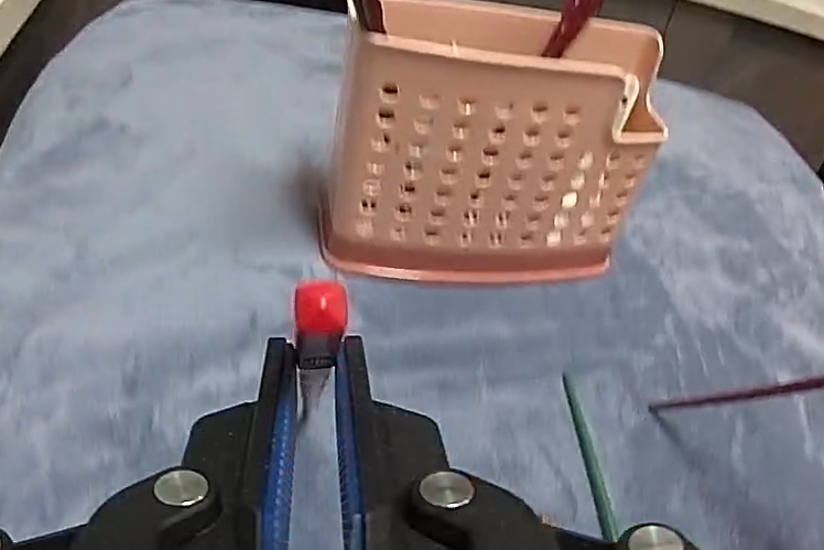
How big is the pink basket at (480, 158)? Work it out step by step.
Real span ≈ 16.0 cm
Edge pixels: (479, 281), (516, 7)
Span in the image = √((516 − 479)² + (281 − 7)²) = 276 px
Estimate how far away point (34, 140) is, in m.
0.453
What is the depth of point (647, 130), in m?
0.367
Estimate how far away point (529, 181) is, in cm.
34.9
